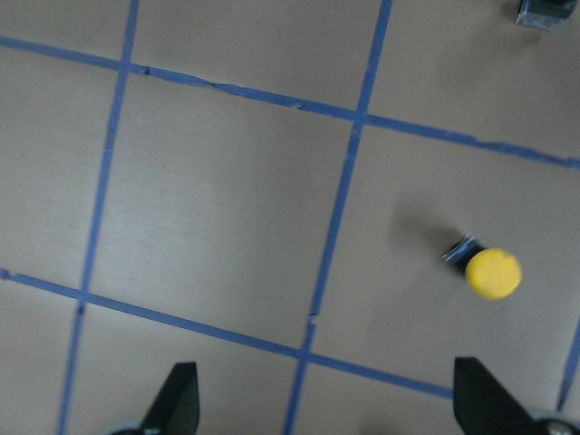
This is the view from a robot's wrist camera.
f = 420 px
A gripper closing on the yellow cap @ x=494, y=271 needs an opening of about 39 mm.
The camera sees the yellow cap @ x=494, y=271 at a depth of 317 mm.
